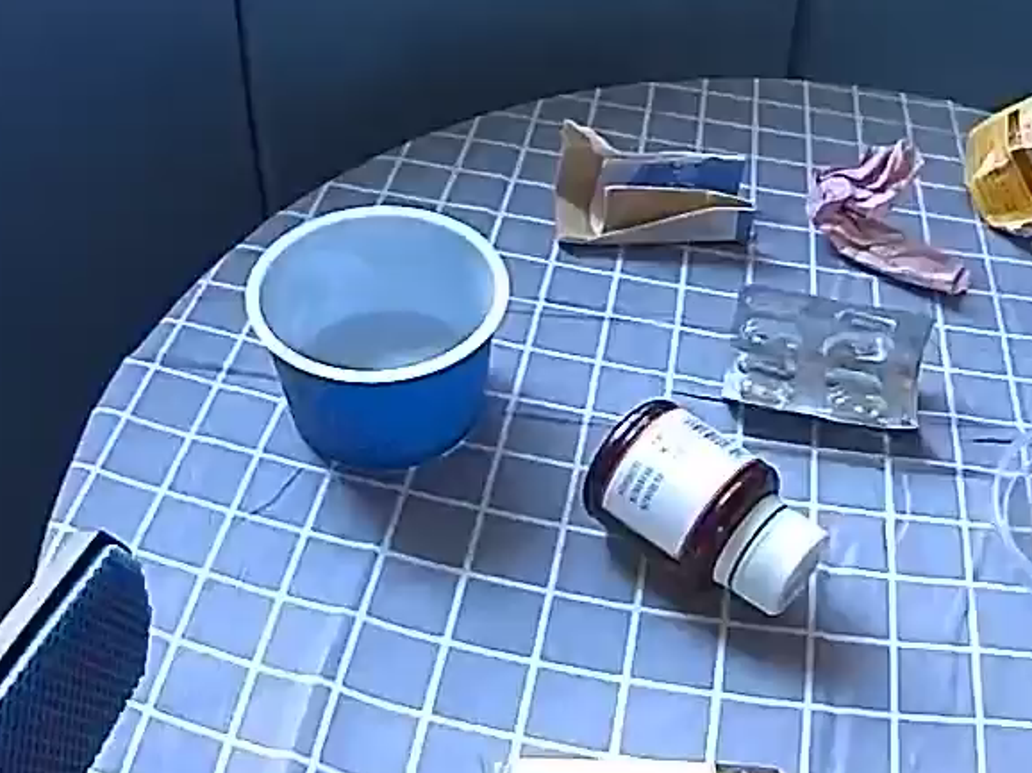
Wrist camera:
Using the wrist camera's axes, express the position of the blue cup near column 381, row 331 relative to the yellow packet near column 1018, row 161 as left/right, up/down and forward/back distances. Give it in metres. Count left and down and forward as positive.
[0.276, 0.071, -0.089]

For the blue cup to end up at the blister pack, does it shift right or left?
right

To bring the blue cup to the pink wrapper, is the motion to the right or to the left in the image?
right

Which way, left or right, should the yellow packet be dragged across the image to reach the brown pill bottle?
left

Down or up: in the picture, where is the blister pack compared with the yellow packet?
down

